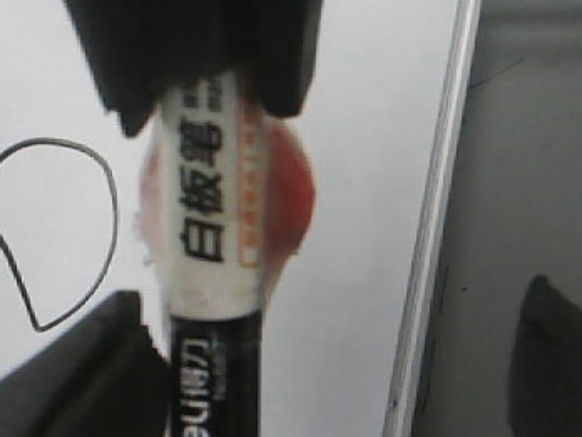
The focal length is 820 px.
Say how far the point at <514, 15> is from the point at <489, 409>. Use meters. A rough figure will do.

0.63

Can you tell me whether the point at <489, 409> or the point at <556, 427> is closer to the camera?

point at <556, 427>

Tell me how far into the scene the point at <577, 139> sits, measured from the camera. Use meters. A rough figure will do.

1.20

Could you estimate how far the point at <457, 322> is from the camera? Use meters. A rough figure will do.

1.18

